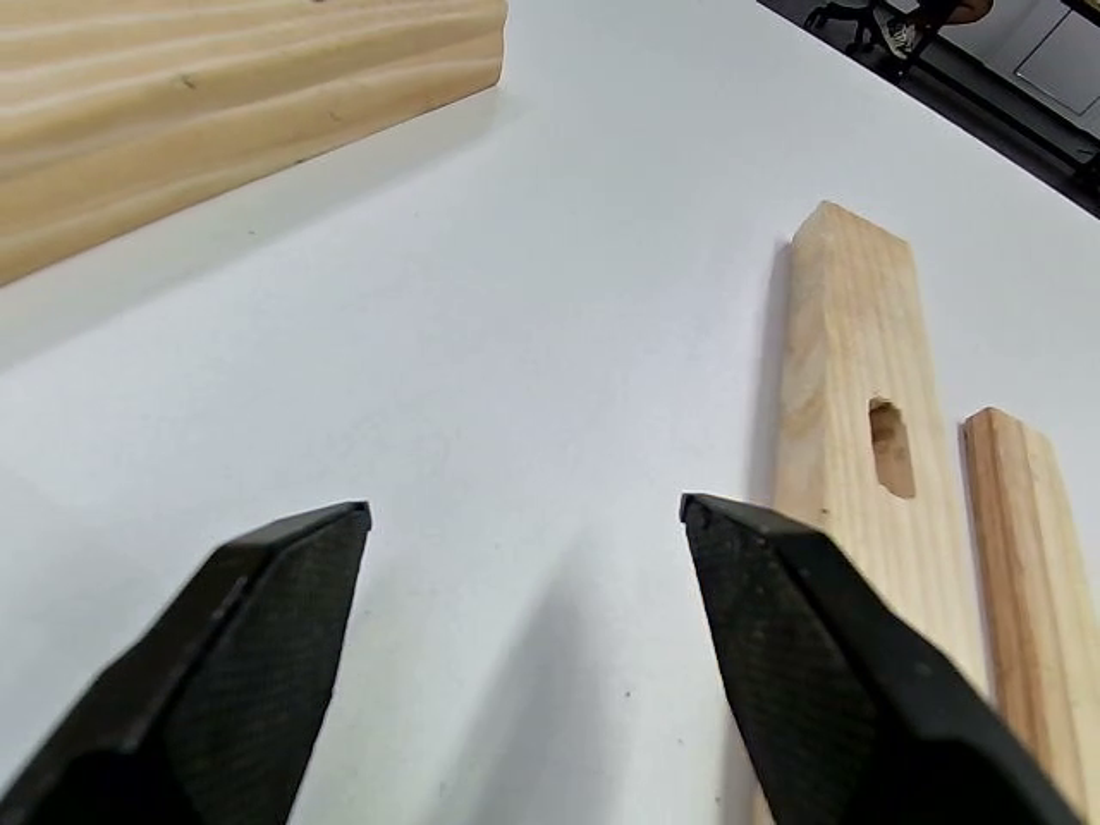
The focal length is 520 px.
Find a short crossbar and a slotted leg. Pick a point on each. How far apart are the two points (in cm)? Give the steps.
Short crossbar: pixel (1032, 569), depth ~ 15.7 cm
Slotted leg: pixel (860, 447), depth ~ 15.2 cm
Offset across the image ~ 6.7 cm
Depth offset = 15.7 - 15.2 = 0.5 cm
Distance = sqrt(offset across the image**2 + depth offset**2) = sqrt(6.7**2 + 0.5**2) = 6.7 cm
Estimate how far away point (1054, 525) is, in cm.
16.9
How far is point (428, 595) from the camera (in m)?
0.120
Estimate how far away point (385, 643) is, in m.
0.113
